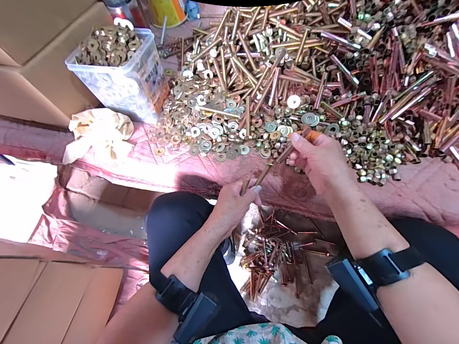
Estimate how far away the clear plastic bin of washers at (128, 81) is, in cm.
48.5
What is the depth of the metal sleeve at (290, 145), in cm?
36.5
